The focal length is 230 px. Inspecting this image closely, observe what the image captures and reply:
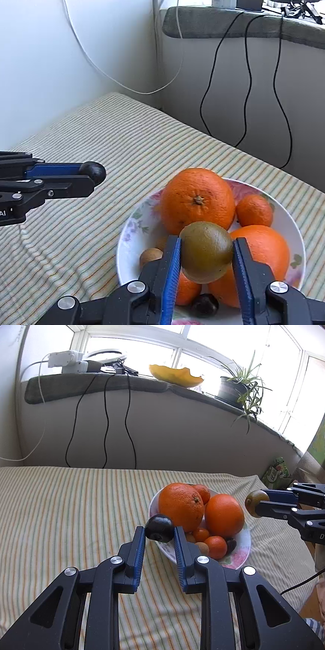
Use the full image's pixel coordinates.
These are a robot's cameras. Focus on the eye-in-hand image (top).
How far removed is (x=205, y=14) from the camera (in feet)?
1.387

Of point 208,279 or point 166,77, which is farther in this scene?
point 166,77

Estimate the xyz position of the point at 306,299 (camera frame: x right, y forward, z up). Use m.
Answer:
(0.047, 0.056, -0.046)

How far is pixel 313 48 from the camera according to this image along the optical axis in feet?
0.953

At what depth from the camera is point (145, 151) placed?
355 millimetres

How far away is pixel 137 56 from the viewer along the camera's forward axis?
0.572m

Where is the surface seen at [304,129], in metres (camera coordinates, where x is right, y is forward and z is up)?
(0.270, 0.385, 0.072)

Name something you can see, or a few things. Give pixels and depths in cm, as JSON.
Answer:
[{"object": "bowl", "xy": [128, 248], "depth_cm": 20.7}, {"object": "large orange", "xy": [198, 205], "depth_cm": 19.1}, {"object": "brownish-green kiwi", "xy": [206, 250], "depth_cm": 10.2}]

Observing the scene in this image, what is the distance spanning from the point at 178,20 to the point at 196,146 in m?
0.339

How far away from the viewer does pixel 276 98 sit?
15.56 inches

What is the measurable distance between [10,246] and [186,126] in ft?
1.105

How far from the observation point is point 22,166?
190mm

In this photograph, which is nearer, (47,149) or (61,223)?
(61,223)

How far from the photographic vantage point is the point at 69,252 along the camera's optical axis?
23.7 centimetres

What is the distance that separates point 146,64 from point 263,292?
632 mm

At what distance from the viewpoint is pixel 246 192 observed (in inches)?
9.32

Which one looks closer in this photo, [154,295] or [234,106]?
[154,295]

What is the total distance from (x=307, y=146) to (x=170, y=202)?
352 mm
